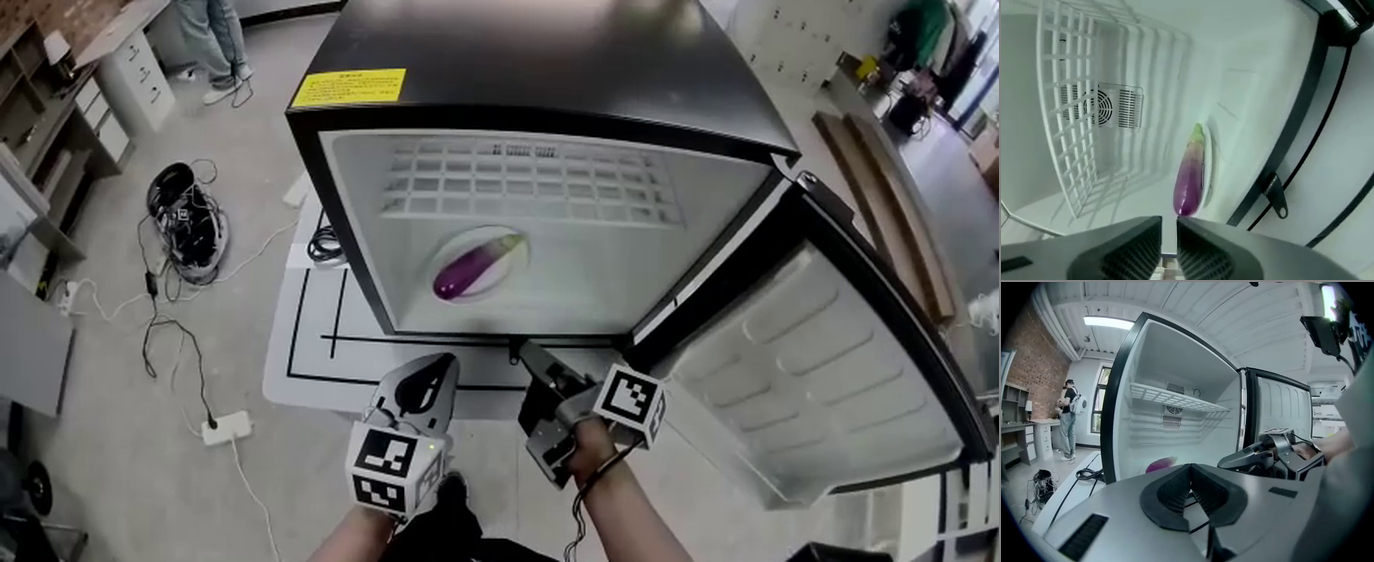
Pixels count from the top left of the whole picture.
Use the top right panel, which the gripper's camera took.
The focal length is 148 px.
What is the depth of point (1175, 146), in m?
0.434
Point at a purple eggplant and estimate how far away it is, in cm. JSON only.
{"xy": [1190, 175], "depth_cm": 29.0}
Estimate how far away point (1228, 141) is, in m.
0.242
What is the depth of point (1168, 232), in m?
0.316
